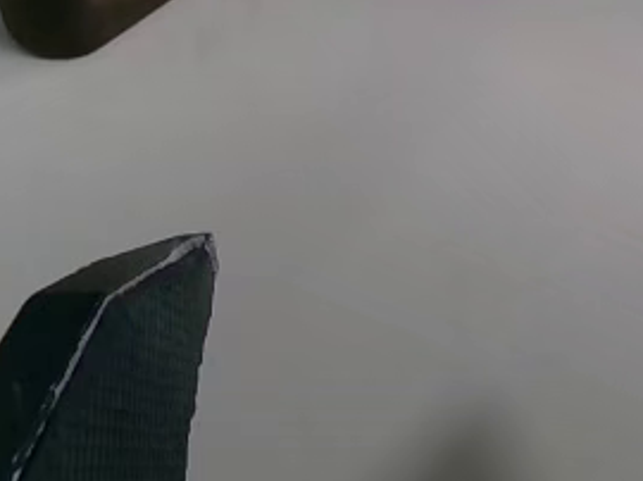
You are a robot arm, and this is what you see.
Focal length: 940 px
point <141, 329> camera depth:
3.4 inches
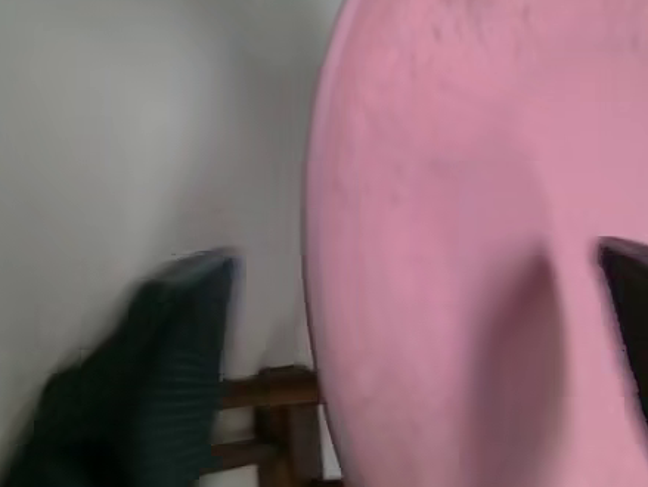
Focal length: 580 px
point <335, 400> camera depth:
3.1 inches
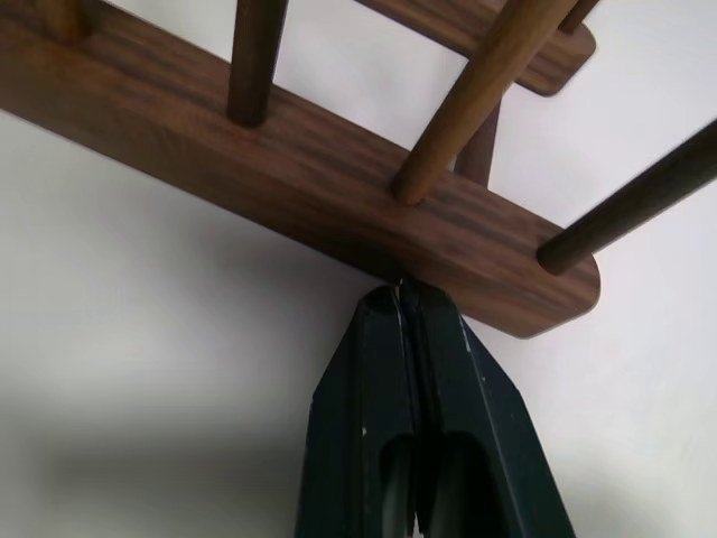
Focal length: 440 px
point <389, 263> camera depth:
3.8 inches
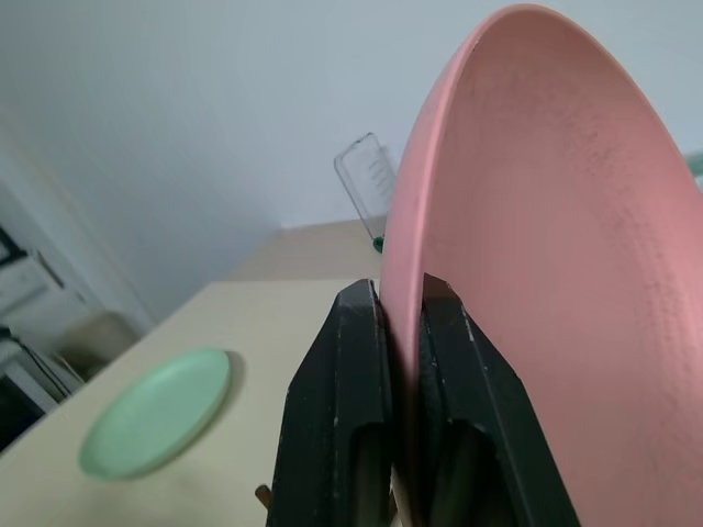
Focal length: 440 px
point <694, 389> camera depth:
6.7 inches
